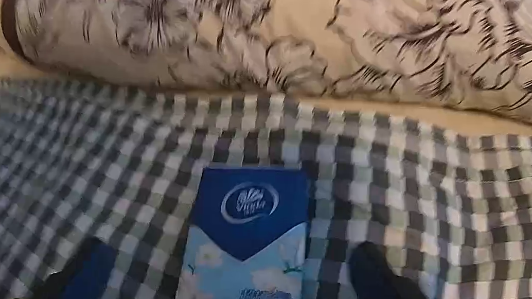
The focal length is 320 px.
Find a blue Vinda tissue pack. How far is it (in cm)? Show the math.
Pixel: (244, 257)
Opposite edges: (186, 240), (304, 250)
Span in the image = sqrt((304 - 186)**2 + (250 - 240)**2) = 118 px
Actual span ~ 5.1 cm
Depth = focal length * actual span / span in the image = 320 * 5.1 / 118 = 13.8 cm
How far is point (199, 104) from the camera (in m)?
0.21
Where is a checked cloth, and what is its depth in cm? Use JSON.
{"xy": [415, 180], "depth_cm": 14.2}
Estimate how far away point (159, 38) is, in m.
0.19
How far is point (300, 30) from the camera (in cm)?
16.5
